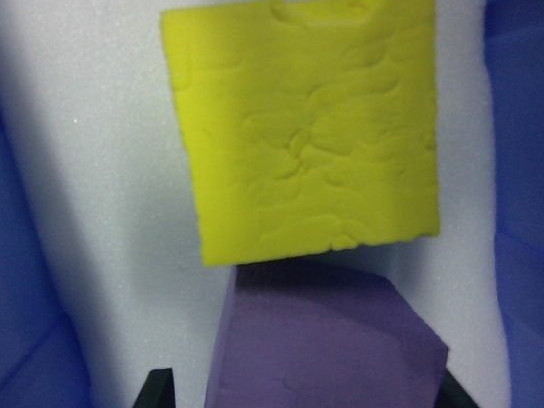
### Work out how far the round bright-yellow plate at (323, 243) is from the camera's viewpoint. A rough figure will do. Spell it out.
round bright-yellow plate not visible

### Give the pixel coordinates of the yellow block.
(306, 157)

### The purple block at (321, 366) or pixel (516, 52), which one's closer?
the purple block at (321, 366)

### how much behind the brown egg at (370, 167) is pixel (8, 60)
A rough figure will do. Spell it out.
brown egg not found

